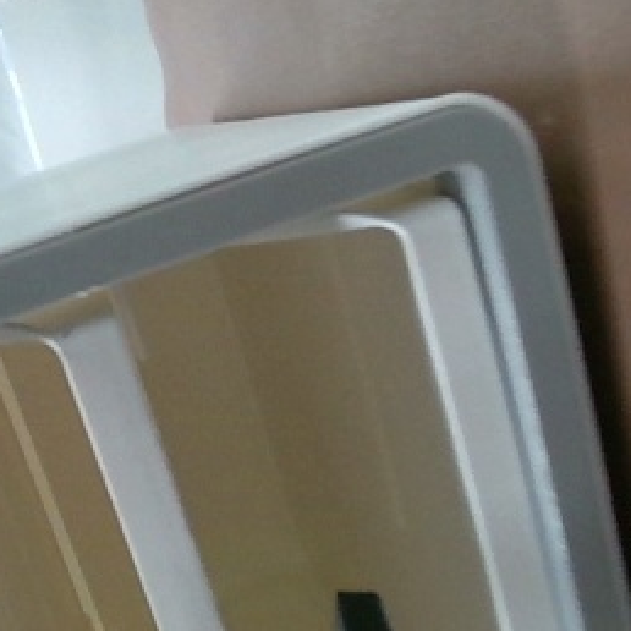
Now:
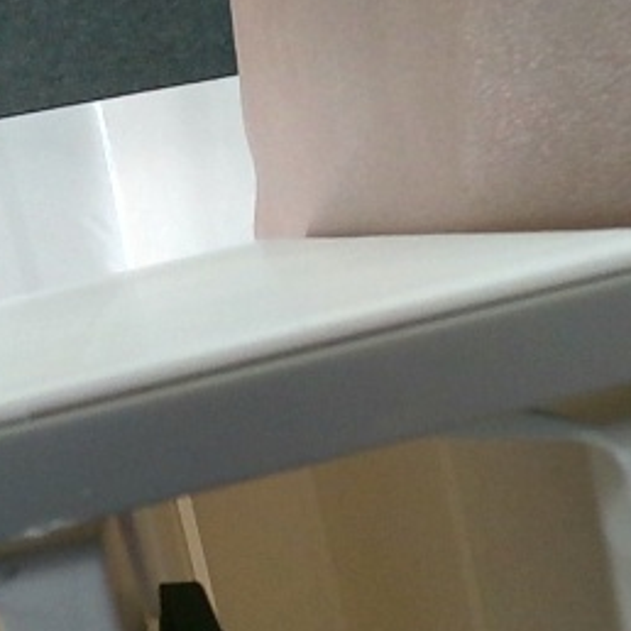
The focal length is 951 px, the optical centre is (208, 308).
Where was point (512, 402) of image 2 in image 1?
[332, 201]
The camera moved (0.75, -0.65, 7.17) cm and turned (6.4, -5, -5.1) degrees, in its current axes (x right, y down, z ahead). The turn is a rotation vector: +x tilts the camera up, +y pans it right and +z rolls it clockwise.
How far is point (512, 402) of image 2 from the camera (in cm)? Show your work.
Match in image 1: (332, 201)
Lens distortion: small
Corrected for the turn = (332, 201) rotated by (-6.4, 5, 5.1) degrees = (421, 322)
Parallax in x = 421 − 512 = -91 px
Pixels from centre = 421 − 208 = 213 px
Depth = (focal length × move right − pixels from centre × move ahead) ÷ parallax = (951 × 0.75 − 213 × 7.17) ÷ (-91) = (713.25 − 1527.21) ÷ (-91) = -813.96 ÷ (-91) = 8.9 cm
